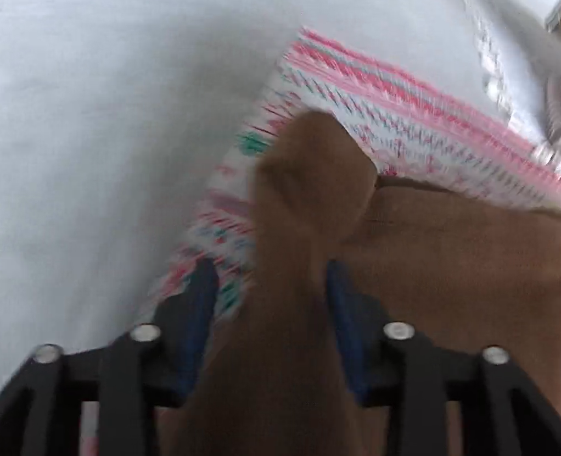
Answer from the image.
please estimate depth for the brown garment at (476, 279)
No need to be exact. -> Approx. 16 centimeters
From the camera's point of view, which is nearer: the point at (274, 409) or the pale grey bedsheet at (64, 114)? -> The point at (274, 409)
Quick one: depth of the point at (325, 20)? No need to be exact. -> Approx. 28 centimeters
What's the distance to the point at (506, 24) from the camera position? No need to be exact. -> Approx. 56 centimeters
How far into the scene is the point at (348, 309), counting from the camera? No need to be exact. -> Approx. 10 centimeters
